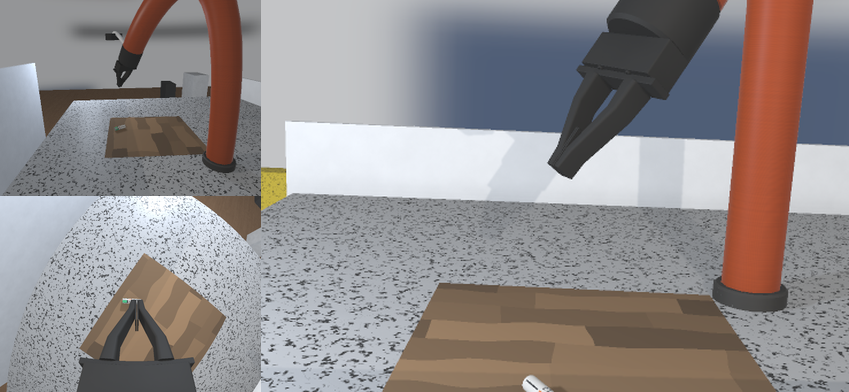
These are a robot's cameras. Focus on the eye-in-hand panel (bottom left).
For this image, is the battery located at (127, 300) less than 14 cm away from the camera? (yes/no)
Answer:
No.
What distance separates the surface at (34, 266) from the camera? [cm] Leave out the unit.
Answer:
54.9
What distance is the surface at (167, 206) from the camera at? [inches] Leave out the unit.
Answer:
14.9
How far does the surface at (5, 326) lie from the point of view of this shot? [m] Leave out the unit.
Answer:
0.485
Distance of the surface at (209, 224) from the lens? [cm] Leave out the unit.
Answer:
38.3
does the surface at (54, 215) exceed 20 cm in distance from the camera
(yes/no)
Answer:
Yes.
